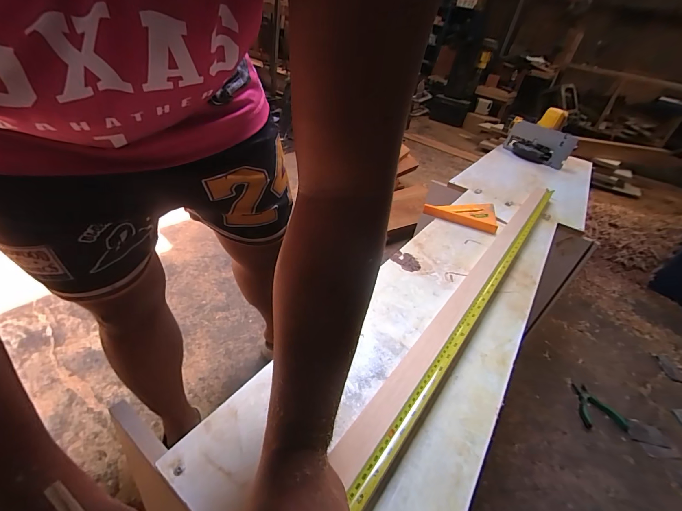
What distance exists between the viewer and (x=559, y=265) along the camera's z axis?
3.053 feet

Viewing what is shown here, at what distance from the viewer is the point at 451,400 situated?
402 millimetres

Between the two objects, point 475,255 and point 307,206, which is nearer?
point 307,206

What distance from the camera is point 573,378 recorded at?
1.076 metres

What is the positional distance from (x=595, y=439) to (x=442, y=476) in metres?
0.903

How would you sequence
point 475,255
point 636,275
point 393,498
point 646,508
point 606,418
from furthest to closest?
1. point 636,275
2. point 606,418
3. point 646,508
4. point 475,255
5. point 393,498

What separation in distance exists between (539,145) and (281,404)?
150.9cm

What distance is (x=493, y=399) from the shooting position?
1.348 ft

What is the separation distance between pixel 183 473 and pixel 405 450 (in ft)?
0.735

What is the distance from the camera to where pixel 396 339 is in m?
0.471

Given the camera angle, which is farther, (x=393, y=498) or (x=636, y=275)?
(x=636, y=275)

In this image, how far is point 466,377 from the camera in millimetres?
431

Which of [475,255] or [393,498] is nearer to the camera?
[393,498]

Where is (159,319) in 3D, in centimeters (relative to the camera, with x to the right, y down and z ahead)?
(-34.3, 12.1, 59.8)

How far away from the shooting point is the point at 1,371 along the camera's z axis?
23.0 centimetres

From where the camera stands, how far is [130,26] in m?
0.186

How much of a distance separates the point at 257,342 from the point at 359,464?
80.5 cm

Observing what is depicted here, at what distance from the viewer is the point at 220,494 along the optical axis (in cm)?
29.1

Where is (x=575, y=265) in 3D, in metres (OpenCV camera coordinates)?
(0.668, 0.030, 0.900)

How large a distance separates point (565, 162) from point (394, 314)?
1.258 meters

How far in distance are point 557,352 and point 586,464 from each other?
0.375m

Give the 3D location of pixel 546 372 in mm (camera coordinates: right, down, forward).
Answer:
(714, 406, 1101)

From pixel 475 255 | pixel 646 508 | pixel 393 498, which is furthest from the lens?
pixel 646 508
